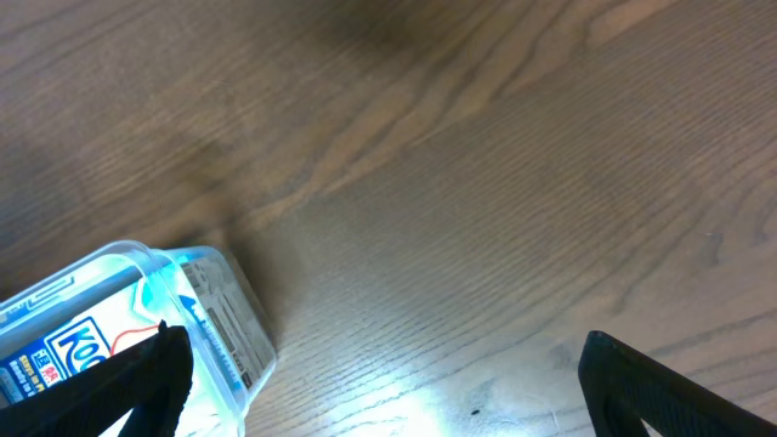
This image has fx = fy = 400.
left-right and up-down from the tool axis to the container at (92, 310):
Left by 21.0cm, down by 10.5cm.
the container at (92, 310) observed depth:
27.9cm.
